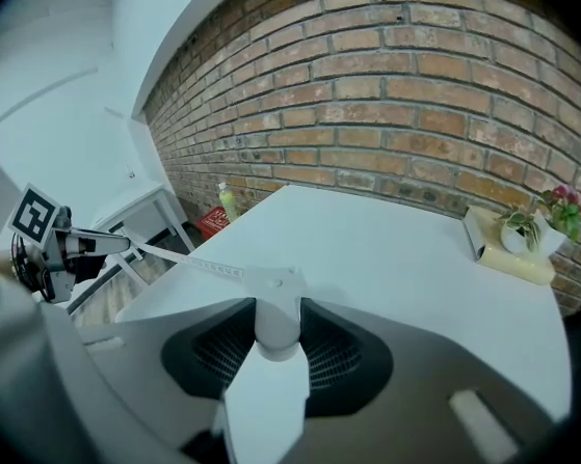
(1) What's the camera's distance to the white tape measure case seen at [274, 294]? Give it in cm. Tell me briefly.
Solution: It's about 11.5 centimetres away.
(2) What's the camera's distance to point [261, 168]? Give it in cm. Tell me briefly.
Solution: It's about 56.8 centimetres away.
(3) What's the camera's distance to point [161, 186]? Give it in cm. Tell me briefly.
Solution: It's about 82.4 centimetres away.
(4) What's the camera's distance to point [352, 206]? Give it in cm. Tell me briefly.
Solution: It's about 38.5 centimetres away.
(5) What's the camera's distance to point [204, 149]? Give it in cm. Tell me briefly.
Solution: It's about 70.4 centimetres away.
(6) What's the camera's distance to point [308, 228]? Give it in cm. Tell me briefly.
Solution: It's about 33.7 centimetres away.
